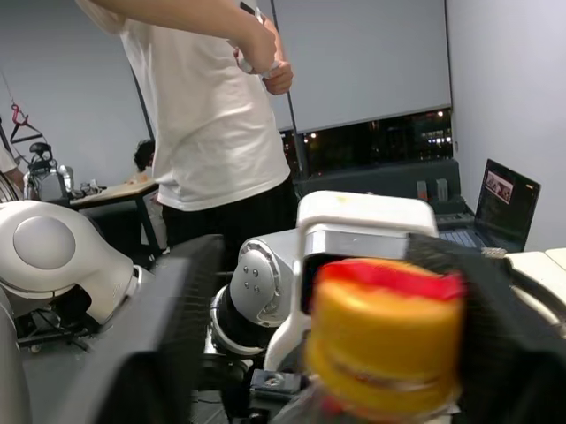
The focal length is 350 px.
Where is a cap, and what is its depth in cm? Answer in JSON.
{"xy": [384, 336], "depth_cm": 6.7}
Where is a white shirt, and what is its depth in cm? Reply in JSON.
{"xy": [211, 115], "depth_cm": 85.6}
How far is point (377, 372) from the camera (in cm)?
7.0
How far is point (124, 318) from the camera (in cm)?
7.0
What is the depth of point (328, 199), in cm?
11.8
